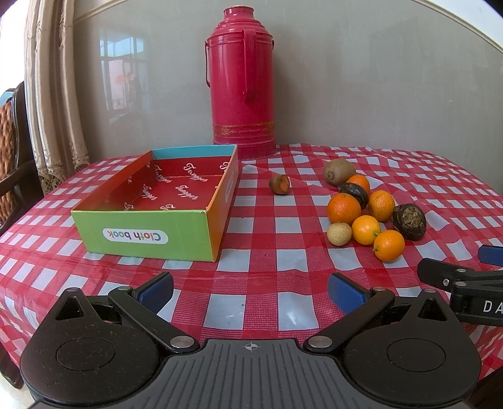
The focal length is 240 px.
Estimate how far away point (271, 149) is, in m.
0.523
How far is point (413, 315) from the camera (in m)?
0.065
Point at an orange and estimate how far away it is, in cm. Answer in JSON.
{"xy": [390, 243], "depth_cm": 19.7}
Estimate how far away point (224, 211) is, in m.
0.270
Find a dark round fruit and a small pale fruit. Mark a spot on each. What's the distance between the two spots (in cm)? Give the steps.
Dark round fruit: pixel (409, 219), depth ≈ 22.4 cm
Small pale fruit: pixel (339, 233), depth ≈ 22.8 cm
Offset in the image plane ≈ 9.1 cm
Depth offset = 22.8 - 22.4 = 0.4 cm
Straight-line distance = √(offset in the image plane² + depth offset²) = √(9.1² + 0.4²) = 9.1 cm
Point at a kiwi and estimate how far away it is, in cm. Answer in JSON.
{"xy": [338, 170], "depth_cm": 34.7}
